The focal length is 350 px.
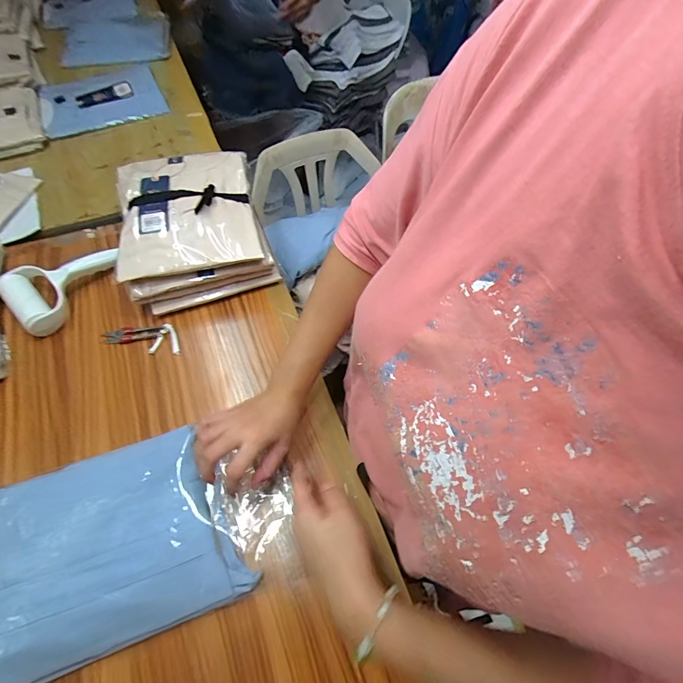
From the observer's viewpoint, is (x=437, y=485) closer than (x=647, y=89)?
No

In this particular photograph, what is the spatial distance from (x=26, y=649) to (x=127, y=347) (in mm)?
353

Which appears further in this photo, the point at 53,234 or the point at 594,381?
the point at 53,234

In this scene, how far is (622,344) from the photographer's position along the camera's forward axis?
0.479 ft

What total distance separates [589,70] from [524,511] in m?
0.20

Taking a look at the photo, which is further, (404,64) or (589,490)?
(404,64)

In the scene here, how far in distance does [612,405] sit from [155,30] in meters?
1.42

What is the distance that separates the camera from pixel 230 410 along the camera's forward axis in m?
0.40

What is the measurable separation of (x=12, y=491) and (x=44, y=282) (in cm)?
32.3

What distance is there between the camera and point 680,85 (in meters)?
0.12

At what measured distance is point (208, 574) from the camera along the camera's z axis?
15.14 inches

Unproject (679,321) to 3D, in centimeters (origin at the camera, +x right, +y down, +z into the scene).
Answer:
(11.8, -0.7, 12.3)

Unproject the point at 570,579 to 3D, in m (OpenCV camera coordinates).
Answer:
(0.100, 0.104, 0.155)

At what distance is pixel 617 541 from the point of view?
144 millimetres

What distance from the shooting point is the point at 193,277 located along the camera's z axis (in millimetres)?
538

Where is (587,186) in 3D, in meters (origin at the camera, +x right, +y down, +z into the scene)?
(0.104, -0.066, 0.150)

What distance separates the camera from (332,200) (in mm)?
1765

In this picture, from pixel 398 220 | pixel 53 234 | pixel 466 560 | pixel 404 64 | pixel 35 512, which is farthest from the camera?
pixel 404 64

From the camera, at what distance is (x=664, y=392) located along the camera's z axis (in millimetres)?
133

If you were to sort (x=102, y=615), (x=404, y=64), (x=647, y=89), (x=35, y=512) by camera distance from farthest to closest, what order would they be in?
(x=404, y=64)
(x=35, y=512)
(x=102, y=615)
(x=647, y=89)

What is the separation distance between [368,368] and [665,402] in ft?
0.55

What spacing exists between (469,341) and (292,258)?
0.69 metres

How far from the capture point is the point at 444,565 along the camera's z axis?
21.0cm
